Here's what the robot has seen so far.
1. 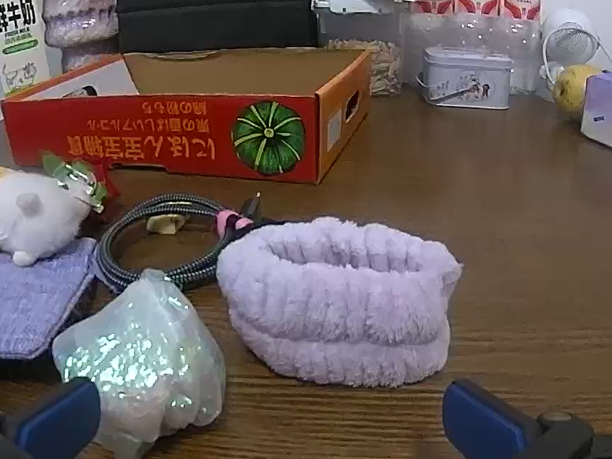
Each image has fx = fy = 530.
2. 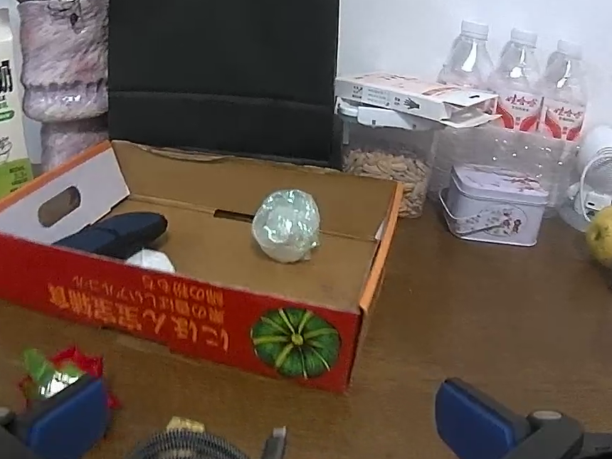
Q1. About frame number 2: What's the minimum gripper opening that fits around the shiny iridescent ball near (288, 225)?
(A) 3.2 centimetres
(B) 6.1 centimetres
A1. B

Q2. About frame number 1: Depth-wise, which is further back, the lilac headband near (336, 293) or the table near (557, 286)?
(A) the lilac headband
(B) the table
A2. B

